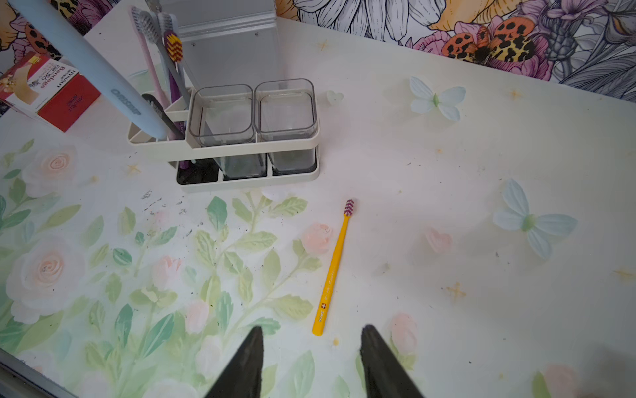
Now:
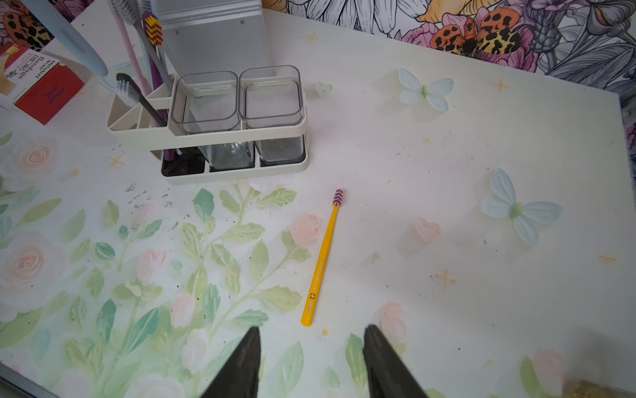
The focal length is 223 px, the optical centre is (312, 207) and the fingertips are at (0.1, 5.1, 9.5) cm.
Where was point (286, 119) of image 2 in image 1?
[300, 132]
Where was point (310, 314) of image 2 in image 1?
[321, 323]
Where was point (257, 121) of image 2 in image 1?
[272, 134]
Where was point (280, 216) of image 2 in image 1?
[291, 225]
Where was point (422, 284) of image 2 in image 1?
[433, 296]
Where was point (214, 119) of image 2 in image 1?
[230, 132]
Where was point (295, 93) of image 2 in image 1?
[309, 105]
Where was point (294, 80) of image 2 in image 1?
[308, 93]
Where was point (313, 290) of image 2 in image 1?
[324, 299]
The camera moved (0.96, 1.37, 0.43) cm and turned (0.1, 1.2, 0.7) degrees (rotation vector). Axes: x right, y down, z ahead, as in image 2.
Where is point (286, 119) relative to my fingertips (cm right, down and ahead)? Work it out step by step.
Match in image 1: (300, 132)
Lens distortion: small, but non-square pixels can throw off triangulation
Estimated depth ≈ 26.8 cm
Right of the camera ≈ -3.1 cm
Down from the camera ≈ -9.9 cm
From the fingertips = (right, down, depth) - fingertips = (-3.1, -9.9, 26.8) - (0.1, 5.1, 9.5) = (-3.2, -15.0, 17.3) cm
Would closing now pinch that exact spot? no
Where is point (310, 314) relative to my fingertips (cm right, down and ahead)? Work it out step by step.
Match in image 1: (321, 323)
Lens distortion: small
Corrected for the turn = (321, 323) rotated by (-0.1, -1.2, -0.7) degrees = (318, 323)
Disparity in y = 323 - 314 = 9 px, too small to triangulate
Estimated depth ≈ 28.2 cm
Right of the camera ≈ -0.2 cm
Down from the camera ≈ 12.5 cm
From the fingertips = (right, down, depth) - fingertips = (-0.2, 12.5, 28.2) - (0.1, 5.1, 9.5) = (-0.3, 7.4, 18.7) cm
Would closing now pinch that exact spot? no
